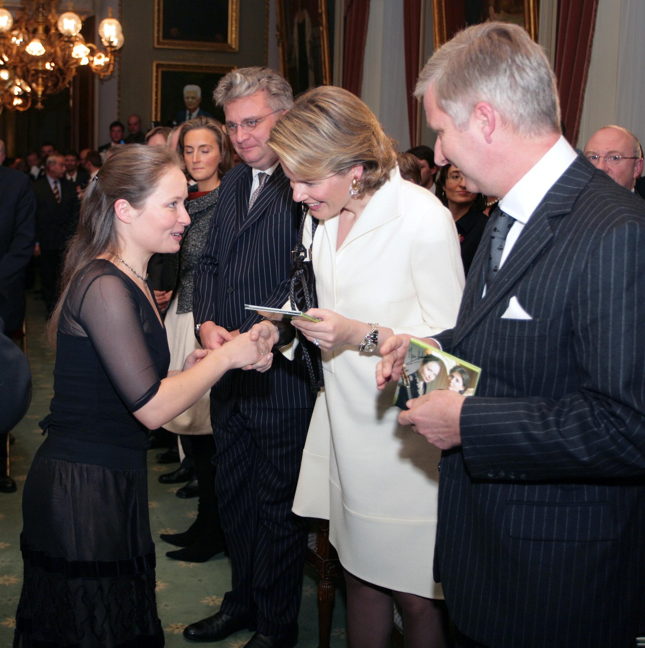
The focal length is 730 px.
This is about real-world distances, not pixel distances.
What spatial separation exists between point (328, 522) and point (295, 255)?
108cm

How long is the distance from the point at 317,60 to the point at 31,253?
23.3ft

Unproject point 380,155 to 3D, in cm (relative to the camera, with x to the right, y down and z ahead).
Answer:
(18, -52, 225)

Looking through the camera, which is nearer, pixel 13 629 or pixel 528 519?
pixel 528 519

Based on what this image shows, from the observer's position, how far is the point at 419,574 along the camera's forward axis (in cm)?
222

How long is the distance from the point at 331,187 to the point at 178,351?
2.09 metres

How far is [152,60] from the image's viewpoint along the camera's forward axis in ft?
45.0

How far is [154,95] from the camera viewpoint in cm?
1373

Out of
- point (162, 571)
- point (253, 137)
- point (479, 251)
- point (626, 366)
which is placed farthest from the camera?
point (162, 571)

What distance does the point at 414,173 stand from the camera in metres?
4.20

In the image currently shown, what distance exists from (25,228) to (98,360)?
3286 mm

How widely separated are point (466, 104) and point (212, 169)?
8.73 feet

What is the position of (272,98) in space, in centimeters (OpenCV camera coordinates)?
(-20, -90, 294)

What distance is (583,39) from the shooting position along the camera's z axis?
5543 mm

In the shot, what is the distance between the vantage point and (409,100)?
323 inches

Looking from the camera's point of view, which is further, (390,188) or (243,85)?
(243,85)

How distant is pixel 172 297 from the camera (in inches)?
166

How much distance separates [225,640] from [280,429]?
97 centimetres

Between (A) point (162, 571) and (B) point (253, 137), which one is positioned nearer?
(B) point (253, 137)

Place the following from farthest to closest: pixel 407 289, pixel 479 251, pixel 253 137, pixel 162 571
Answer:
pixel 162 571
pixel 253 137
pixel 407 289
pixel 479 251

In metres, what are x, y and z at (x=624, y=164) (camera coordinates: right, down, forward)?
(1.66, -0.88, 4.05)

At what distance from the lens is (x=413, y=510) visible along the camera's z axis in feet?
7.36

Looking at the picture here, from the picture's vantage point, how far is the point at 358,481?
2.27 m
